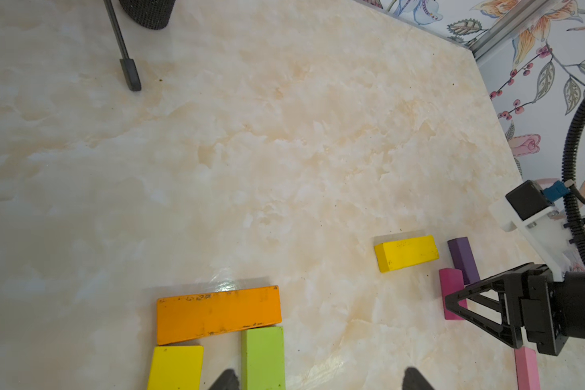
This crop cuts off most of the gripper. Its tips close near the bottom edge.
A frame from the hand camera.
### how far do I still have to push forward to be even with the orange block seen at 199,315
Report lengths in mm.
~82 mm

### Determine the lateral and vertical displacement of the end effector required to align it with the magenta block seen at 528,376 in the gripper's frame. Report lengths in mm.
right: 283 mm / down: 244 mm

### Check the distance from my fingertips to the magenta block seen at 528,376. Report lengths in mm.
~417 mm

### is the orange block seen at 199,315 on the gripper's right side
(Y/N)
N

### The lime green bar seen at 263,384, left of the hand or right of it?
left

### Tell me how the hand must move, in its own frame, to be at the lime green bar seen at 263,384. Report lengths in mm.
left: 44 mm / down: 94 mm / forward: 67 mm

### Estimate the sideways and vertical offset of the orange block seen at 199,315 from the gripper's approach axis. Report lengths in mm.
left: 87 mm / down: 46 mm

